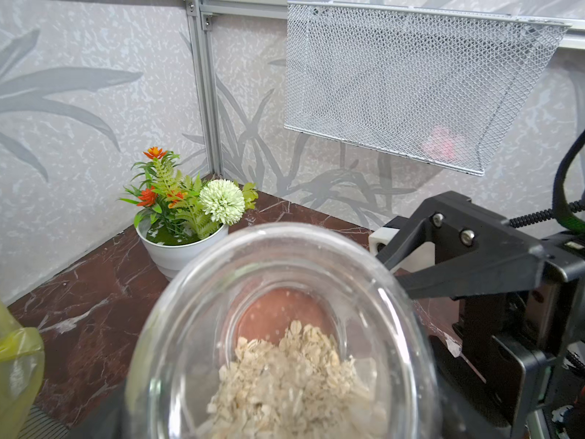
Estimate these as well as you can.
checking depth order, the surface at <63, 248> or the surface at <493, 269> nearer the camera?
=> The surface at <493, 269>.
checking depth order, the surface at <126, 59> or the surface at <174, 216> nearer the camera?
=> The surface at <174, 216>.
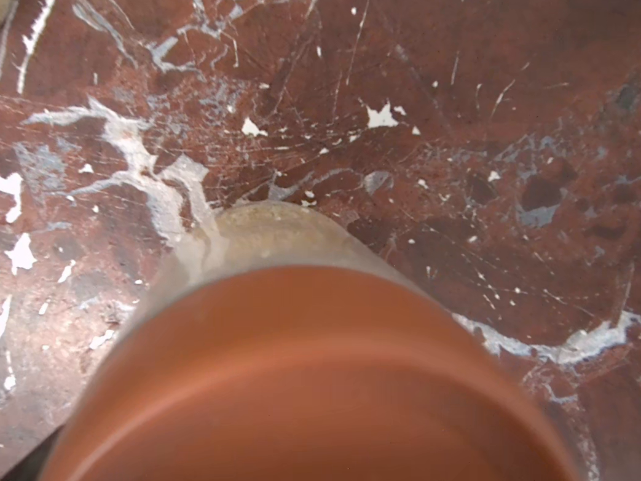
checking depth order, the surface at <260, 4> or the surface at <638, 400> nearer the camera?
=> The surface at <260, 4>.
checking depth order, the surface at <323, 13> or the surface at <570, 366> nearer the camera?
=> The surface at <323, 13>.
